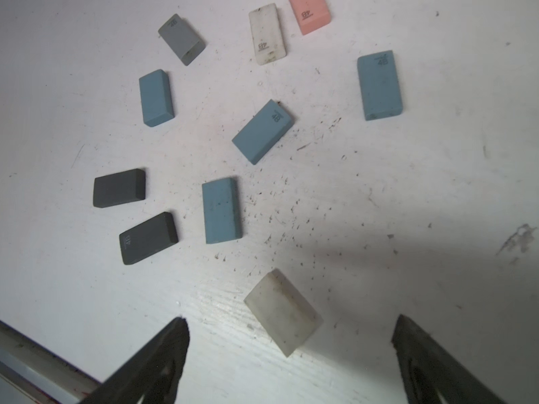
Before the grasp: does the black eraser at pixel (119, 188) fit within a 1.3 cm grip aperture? No
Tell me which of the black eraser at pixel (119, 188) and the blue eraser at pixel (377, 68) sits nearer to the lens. The blue eraser.
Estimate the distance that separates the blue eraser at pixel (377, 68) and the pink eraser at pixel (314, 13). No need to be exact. About 7 cm.
